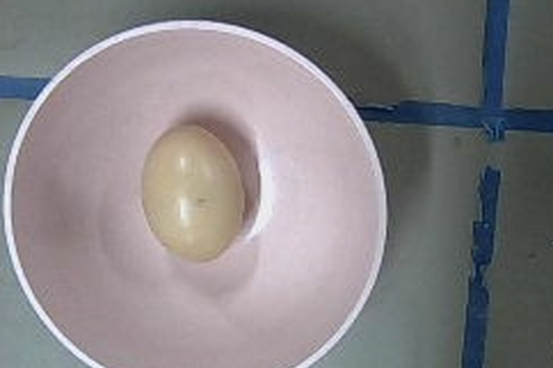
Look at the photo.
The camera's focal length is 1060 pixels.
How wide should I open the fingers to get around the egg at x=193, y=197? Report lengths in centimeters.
4.2 cm
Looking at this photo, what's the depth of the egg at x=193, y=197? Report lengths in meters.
0.440 m
